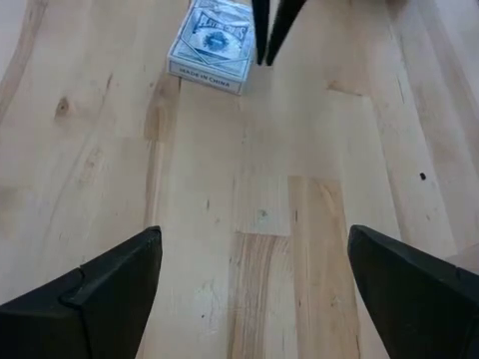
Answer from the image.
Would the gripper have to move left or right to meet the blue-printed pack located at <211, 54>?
left

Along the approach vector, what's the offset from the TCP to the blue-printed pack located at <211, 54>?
18.5cm

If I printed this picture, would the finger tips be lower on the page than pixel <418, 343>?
no

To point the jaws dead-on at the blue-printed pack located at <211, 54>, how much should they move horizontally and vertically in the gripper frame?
2.5cm to the left / 6.4cm up

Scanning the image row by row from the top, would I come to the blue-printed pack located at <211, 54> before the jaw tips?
yes

